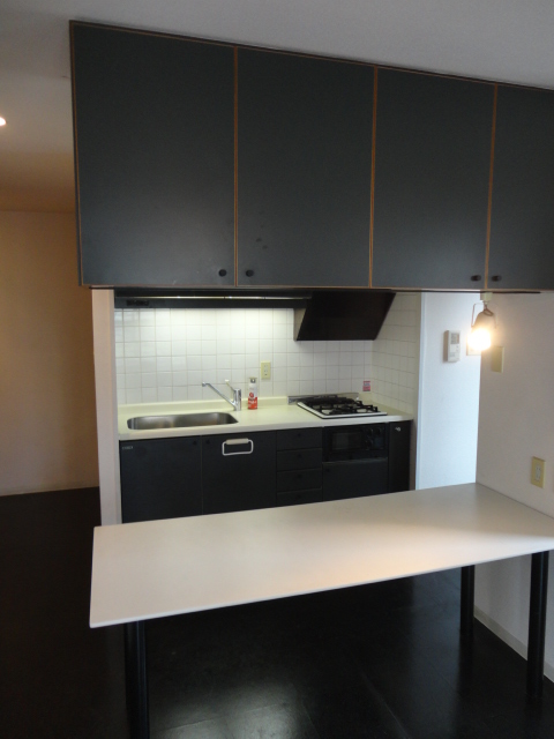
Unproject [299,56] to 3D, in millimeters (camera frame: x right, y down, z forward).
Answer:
(77, -1069, 1796)

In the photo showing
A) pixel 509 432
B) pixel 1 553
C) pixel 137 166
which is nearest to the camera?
pixel 137 166

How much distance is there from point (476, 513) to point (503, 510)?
14cm

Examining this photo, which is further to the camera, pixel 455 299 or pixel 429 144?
pixel 455 299

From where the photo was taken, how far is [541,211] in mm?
2156

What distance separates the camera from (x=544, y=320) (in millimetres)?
2287

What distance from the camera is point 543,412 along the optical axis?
7.50ft

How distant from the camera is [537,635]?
2145 mm

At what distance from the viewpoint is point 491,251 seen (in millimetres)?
2111

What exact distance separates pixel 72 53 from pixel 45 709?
2.42 m

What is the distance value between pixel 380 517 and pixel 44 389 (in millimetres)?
3615

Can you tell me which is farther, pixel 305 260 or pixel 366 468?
pixel 366 468

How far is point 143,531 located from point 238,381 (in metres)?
2.19

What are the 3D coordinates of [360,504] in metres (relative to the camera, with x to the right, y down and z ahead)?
(0.37, 0.59, 2.31)

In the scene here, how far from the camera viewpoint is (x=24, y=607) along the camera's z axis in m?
2.91

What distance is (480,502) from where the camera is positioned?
2.38m

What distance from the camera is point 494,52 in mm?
1797

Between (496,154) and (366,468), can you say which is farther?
(366,468)

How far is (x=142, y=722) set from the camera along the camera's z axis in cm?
163

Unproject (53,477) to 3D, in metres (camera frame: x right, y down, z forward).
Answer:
(-2.05, 0.99, 4.83)

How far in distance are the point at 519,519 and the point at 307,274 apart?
4.48ft

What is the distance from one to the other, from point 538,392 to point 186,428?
2044 millimetres

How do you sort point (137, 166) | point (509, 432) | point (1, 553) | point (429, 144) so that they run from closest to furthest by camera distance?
point (137, 166)
point (429, 144)
point (509, 432)
point (1, 553)
